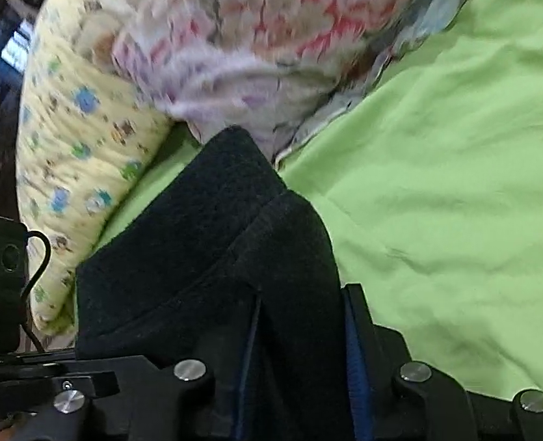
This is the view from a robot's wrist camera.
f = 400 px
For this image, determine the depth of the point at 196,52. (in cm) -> 33.6 cm
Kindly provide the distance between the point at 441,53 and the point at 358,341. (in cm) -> 26.2 cm
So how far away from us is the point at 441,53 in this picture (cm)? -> 26.9 cm
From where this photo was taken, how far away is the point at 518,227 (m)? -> 0.191 m
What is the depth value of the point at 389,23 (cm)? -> 29.0 cm
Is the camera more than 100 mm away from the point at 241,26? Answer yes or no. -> yes
